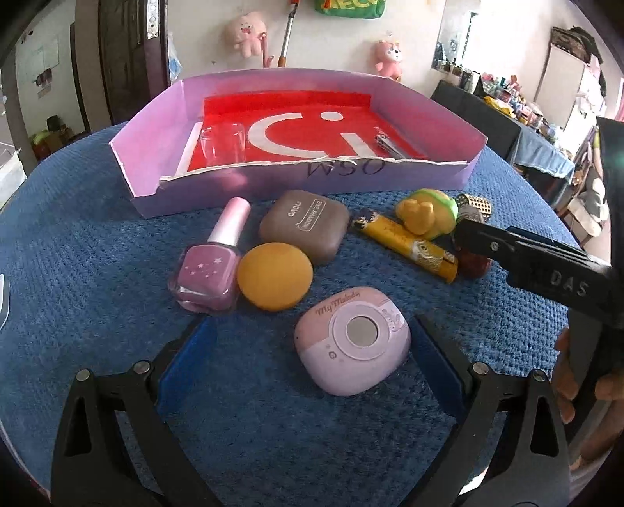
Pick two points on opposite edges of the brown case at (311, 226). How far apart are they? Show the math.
Actual size ≈ 4.6 cm
Endpoints: (270, 208), (342, 240)
Size in pixels = √((342 − 270)² + (240 − 208)²) = 79 px
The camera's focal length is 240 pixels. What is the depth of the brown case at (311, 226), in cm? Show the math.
Depth = focal length × actual size / size in pixels = 240 × 4.6 / 79 = 14.0 cm
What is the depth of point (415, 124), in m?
0.265
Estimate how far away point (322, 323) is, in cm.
9.4
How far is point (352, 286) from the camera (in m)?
0.132
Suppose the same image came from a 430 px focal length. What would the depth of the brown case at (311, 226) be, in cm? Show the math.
Depth = focal length × actual size / size in pixels = 430 × 4.6 / 79 = 25.0 cm
